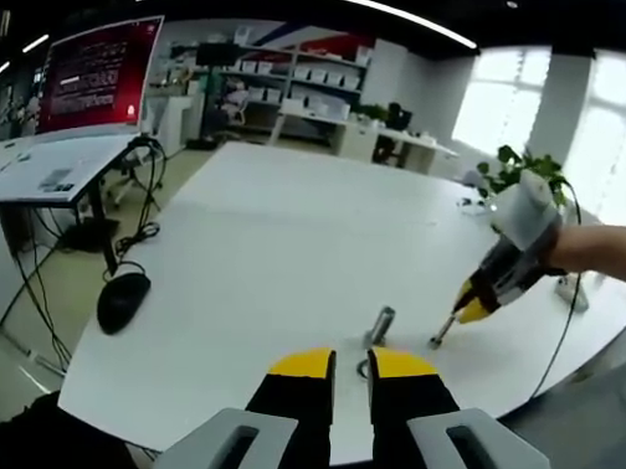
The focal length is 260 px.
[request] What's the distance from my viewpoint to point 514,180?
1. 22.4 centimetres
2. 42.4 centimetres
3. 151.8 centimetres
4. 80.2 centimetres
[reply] 4
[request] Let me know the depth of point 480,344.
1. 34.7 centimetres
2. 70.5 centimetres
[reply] 1
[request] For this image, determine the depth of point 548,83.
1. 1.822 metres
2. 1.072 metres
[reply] 1
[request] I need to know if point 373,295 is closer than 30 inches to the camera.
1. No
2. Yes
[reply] 2
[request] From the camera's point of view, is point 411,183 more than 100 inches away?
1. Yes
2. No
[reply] 2
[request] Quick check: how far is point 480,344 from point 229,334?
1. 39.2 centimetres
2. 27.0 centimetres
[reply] 1
